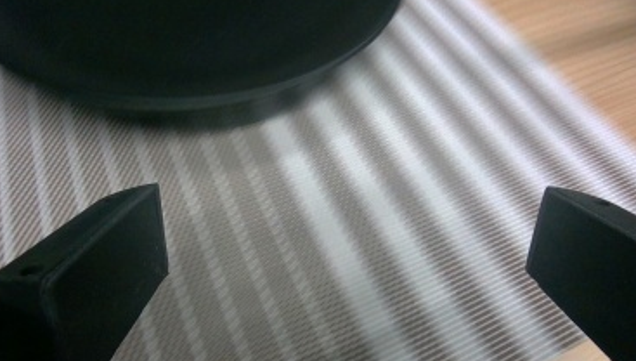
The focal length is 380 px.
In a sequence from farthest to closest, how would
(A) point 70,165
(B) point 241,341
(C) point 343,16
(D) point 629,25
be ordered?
1. (D) point 629,25
2. (C) point 343,16
3. (A) point 70,165
4. (B) point 241,341

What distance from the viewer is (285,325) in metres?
0.123

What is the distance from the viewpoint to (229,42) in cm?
18.1

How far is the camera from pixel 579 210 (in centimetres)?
7.4

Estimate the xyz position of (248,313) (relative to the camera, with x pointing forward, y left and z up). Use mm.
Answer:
(124, 23, -44)

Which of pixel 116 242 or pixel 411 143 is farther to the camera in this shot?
pixel 411 143

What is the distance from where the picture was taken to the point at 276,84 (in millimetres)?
142

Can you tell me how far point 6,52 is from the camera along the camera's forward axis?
0.148 m

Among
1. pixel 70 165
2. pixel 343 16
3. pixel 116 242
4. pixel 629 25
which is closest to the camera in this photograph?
pixel 116 242

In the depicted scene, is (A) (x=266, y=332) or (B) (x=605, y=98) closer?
(A) (x=266, y=332)

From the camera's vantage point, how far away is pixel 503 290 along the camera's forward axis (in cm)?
13.3

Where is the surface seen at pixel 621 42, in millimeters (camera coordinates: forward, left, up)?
(210, -167, 76)

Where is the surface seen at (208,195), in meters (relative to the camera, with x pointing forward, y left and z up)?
(0.147, 0.043, -0.006)

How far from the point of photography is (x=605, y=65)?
0.199m

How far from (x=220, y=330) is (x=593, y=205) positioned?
107mm

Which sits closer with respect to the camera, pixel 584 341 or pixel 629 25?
pixel 584 341

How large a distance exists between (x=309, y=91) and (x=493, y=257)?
106mm

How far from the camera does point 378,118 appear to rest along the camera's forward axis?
17.2 cm

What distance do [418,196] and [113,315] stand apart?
0.380 feet

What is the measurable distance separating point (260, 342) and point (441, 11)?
0.648 ft

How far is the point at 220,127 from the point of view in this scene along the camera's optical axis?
0.164 meters

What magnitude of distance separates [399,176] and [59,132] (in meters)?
0.145

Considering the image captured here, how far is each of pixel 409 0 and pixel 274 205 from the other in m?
0.153
